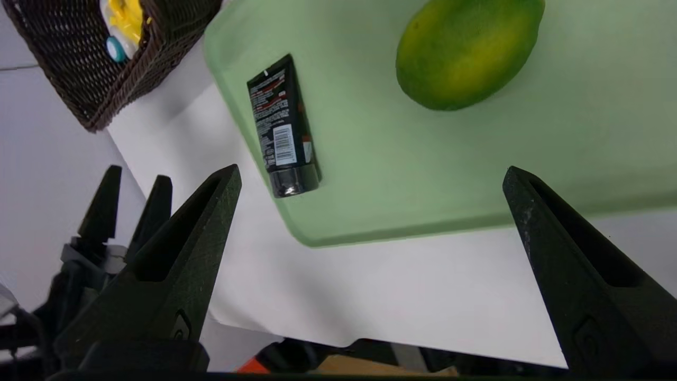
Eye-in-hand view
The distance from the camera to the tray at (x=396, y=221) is 12.9 inches.
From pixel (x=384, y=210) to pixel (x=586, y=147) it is 6.7 inches.
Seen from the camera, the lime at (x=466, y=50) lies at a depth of 6.7 inches.
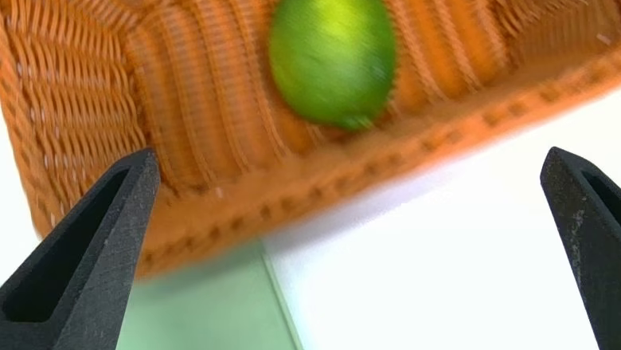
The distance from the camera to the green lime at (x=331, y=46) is 11.1 inches.
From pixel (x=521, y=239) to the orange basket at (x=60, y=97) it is 10.6 inches.
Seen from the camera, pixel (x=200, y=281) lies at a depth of 12.4 inches.
